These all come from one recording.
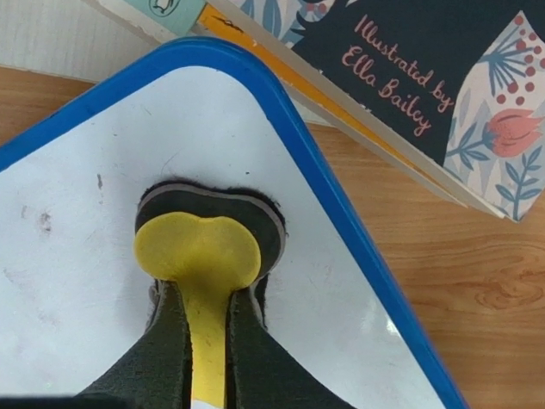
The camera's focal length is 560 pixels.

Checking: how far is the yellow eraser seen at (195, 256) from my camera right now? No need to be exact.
0.13 m.
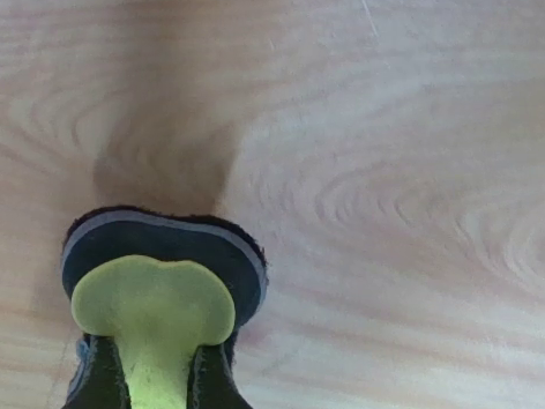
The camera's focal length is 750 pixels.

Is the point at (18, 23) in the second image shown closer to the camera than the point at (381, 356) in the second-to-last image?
Yep.
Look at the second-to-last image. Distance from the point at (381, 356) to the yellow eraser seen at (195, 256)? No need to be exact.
0.07 m.
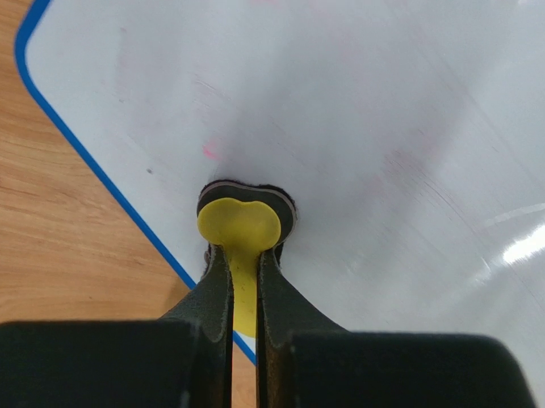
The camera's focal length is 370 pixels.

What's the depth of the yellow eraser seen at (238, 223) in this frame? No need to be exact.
0.13 m.
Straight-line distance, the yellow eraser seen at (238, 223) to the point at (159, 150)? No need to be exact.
0.09 m.
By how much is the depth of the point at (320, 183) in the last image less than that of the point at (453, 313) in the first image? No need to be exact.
0.13 m.
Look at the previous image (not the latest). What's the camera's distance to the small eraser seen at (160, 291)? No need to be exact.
0.13 m.
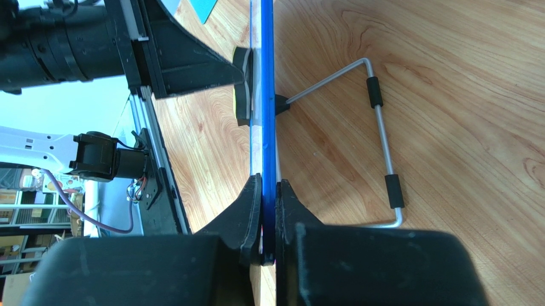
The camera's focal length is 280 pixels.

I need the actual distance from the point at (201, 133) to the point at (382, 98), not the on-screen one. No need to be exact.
0.31 m.
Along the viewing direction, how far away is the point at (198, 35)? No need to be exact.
0.53 m.
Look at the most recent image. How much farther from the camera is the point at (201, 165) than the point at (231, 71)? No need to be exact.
0.18 m.
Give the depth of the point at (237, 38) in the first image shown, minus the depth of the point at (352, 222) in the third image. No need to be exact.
-0.04 m.
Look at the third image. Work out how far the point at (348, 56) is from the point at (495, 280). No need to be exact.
0.18 m.
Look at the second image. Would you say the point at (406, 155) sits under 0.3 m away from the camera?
Yep.
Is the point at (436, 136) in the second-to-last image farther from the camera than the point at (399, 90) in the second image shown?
Yep.
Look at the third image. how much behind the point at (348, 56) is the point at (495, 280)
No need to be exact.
0.04 m.
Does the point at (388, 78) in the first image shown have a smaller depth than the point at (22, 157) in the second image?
Nope.
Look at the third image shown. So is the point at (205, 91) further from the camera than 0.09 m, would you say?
Yep.
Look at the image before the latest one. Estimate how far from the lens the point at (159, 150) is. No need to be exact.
0.20 m.
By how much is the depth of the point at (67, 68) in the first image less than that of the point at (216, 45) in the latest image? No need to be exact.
0.28 m.
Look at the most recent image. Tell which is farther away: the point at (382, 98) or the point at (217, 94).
The point at (217, 94).
